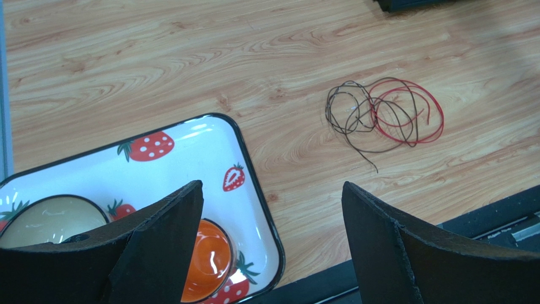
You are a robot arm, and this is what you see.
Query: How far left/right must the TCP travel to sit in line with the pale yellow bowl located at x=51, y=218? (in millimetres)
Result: 262 to the left
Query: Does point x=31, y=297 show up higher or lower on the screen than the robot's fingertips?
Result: lower
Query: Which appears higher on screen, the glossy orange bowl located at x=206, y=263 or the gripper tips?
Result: the gripper tips
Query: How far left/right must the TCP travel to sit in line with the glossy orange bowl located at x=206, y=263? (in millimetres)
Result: 72 to the left
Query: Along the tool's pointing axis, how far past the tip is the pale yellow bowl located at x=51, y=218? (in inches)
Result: 2.5
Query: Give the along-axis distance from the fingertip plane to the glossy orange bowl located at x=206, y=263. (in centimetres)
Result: 1.6
